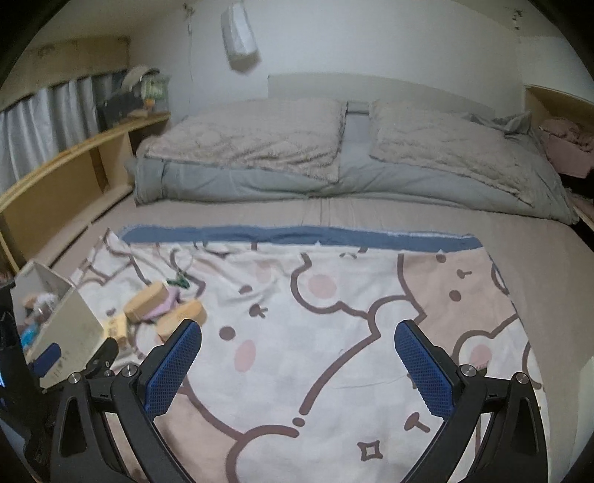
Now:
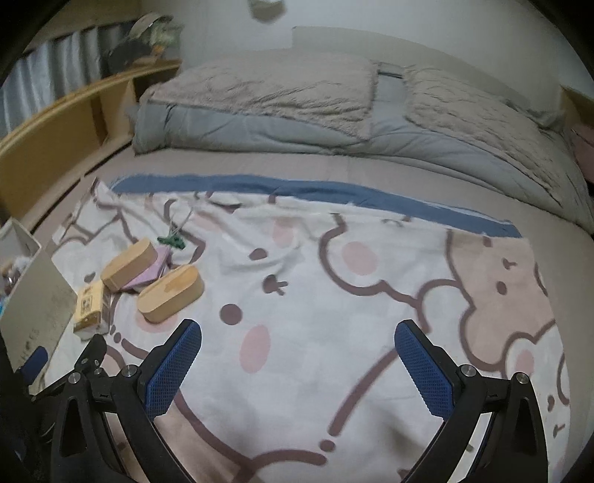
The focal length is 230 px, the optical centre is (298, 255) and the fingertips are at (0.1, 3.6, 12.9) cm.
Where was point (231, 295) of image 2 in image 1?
[227, 320]
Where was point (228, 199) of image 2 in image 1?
[221, 248]
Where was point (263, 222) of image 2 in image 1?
[248, 265]
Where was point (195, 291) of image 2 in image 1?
[200, 319]
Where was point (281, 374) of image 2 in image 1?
[265, 373]
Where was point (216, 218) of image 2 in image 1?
[212, 263]
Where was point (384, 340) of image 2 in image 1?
[341, 345]
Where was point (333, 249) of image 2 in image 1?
[302, 281]
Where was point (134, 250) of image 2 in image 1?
[150, 290]
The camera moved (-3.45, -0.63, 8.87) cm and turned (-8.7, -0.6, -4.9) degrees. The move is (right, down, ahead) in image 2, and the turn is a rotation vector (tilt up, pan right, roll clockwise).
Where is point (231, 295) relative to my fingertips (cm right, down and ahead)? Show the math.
Same point in image 1: (227, 320)
Lens distortion: too large to triangulate
Depth by eye ~ 24.2 cm
Right of the camera ~ -7.4 cm
Down from the camera ~ 4.4 cm
From the fingertips = (right, down, depth) - fingertips = (-7.4, 4.4, 24.2) - (0.1, 3.6, 12.9) = (-7.5, 0.8, 11.3) cm
Between the fingers? no
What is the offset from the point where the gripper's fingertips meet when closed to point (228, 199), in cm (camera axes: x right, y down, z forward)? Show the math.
Same point in image 1: (221, 248)
Lens distortion: small
Corrected for the turn = (221, 248) rotated by (8.7, 0.6, 4.9) degrees = (225, 206)
Disparity in y = 206 - 199 = 7 px, too small to triangulate
Depth by eye ~ 32.3 cm
Right of the camera ~ -10.4 cm
Down from the camera ~ -8.4 cm
From the fingertips = (right, down, depth) - fingertips = (-10.4, -8.4, 32.3) - (0.1, 3.6, 12.9) = (-10.5, -12.0, 19.4) cm
Between the fingers? no
